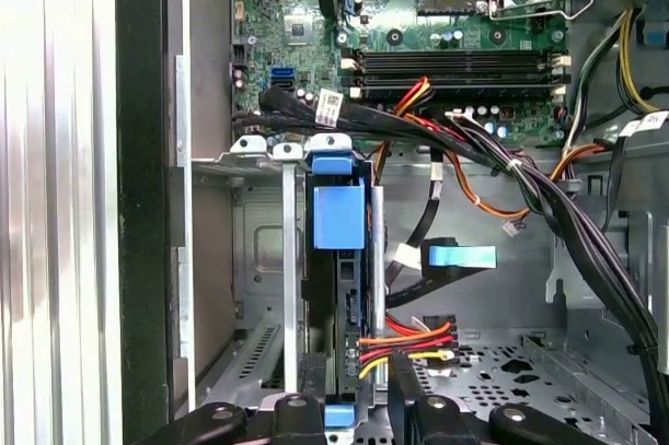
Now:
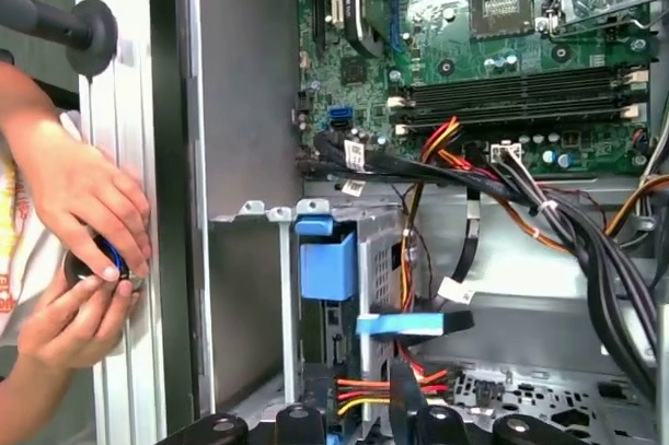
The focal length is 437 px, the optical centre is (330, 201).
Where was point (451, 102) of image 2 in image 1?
[401, 70]
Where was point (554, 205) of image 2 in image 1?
[519, 163]
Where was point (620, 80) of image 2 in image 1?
[548, 63]
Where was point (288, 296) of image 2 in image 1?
[292, 252]
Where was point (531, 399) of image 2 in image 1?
[476, 357]
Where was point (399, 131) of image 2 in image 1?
[353, 94]
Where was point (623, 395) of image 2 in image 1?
[541, 343]
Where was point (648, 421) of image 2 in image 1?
[570, 360]
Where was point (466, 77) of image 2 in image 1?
[413, 48]
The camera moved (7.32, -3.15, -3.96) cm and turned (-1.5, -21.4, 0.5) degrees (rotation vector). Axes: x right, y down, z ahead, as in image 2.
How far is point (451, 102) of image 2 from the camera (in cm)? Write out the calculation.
Same point in image 1: (401, 70)
Lens distortion: small
Corrected for the turn = (401, 70) rotated by (1.5, 21.4, -0.5) degrees = (589, 35)
Disparity in x = 589 - 451 = 138 px
Pixels from centre = 589 - 330 = 259 px
Depth = (focal length * move right - pixels from centre * move ahead) / disparity = (437 * 7.32 - 259 * (-3.96)) / 138 = (3198.84 - (-1025.64)) / 138 = 4224.48 / 138 = 30.6 cm
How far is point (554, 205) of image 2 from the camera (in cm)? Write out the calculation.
Same point in image 1: (519, 163)
Lens distortion: small
Corrected for the turn = (519, 163) rotated by (1.5, 21.4, -0.5) degrees = (764, 135)
Disparity in x = 764 - 554 = 210 px
Pixels from centre = 764 - 330 = 434 px
Depth = (focal length * move right - pixels from centre * move ahead) / disparity = (437 * 7.32 - 434 * (-3.96)) / 210 = (3198.84 - (-1718.64)) / 210 = 4917.48 / 210 = 23.4 cm
